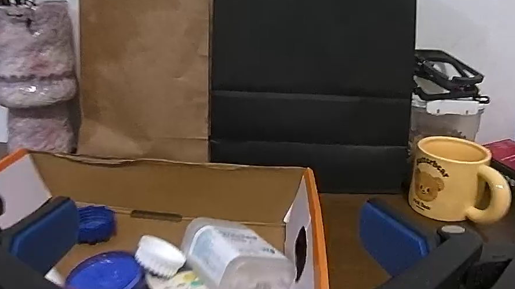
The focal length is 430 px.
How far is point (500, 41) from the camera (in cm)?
58.2
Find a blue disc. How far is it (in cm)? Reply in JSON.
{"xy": [111, 273], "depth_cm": 31.9}
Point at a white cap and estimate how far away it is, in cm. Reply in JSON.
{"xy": [156, 255], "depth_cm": 33.7}
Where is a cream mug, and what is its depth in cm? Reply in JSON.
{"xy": [449, 168], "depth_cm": 43.6}
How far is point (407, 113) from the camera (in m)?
0.509
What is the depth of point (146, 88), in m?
0.599
